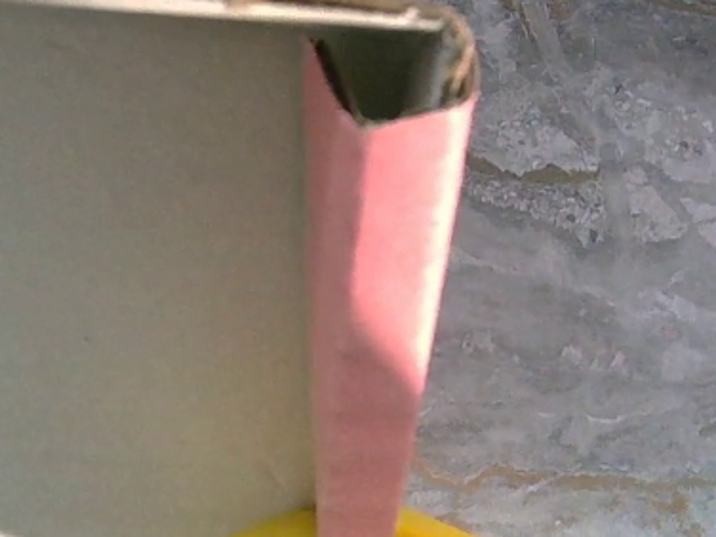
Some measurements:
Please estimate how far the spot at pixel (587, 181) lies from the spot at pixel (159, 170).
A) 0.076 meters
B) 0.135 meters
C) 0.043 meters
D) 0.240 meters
B
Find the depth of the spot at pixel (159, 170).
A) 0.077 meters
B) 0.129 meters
A
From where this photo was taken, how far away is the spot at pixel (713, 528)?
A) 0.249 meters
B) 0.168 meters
B
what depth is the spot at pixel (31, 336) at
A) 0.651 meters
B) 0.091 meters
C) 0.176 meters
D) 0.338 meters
B
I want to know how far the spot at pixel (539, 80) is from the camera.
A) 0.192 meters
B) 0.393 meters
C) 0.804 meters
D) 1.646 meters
A
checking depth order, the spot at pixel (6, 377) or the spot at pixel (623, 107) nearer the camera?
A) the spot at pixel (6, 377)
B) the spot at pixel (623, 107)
A
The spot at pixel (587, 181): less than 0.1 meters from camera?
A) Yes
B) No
B
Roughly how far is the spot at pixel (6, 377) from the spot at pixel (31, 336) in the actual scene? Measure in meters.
0.009 meters
